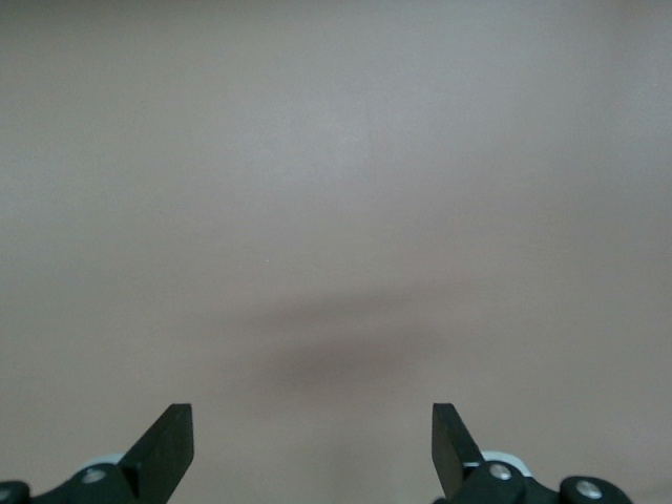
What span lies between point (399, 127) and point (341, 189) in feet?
0.393

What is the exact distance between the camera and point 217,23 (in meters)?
0.560

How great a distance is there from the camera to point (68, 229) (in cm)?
60.0

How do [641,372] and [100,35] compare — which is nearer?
[100,35]

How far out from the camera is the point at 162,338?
2.043 feet

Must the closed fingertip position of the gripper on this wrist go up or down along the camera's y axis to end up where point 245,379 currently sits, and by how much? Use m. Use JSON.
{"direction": "down", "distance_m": 0.129}

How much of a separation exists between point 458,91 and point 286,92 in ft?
0.796

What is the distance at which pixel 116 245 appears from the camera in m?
0.603

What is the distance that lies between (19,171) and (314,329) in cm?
49.0

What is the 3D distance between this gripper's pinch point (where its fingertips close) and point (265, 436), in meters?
0.538

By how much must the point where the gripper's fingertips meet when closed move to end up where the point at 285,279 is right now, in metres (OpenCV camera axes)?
(-0.071, -0.028, 0.445)

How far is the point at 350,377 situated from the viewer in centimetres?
62.9

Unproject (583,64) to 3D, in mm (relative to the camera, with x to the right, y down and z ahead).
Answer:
(342, -269, 565)

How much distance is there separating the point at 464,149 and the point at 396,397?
38.7cm

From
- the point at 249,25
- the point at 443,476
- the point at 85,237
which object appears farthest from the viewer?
the point at 85,237

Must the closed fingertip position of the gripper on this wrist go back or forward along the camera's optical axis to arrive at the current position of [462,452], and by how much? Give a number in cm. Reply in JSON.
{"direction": "back", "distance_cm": 4.9}

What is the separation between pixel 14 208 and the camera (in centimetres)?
59.6

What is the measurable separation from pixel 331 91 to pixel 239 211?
0.705 feet

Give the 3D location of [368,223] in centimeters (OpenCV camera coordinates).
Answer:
(4.2, -4.9, 59.7)

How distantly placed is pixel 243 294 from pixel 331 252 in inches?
5.81

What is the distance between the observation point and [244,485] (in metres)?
0.654

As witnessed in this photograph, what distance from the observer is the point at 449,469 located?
0.128 m

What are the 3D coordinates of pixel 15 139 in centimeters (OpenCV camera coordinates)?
(-46.8, -17.0, 58.3)

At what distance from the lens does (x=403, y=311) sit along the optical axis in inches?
24.18

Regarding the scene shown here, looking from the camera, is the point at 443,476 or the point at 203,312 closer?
the point at 443,476

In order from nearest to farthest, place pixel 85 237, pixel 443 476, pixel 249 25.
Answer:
pixel 443 476 < pixel 249 25 < pixel 85 237
